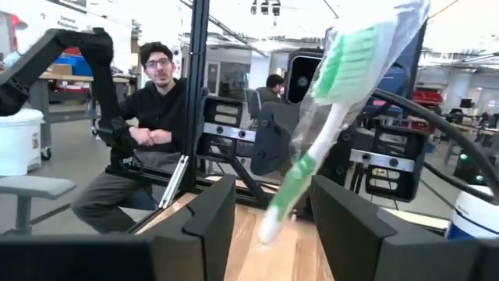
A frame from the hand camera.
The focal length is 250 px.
Q1. After spinning the image a full circle, would the blue white-capped plastic bottle at pixel (473, 223) lie right or left of centre?
A1. right

Q2. As the camera sees it, on which side, right or left, is the blue white-capped plastic bottle at pixel (473, 223) free to be touched without a sideways swipe also catching the plastic-wrapped green toothbrush at pixel (351, 70)?
A2. right

Q3. Which wording, farther from or closer to, turns 'the plastic-wrapped green toothbrush at pixel (351, 70) is ___ the lens than the blue white-capped plastic bottle at pixel (473, 223)' into a correct statement?
A3. closer to

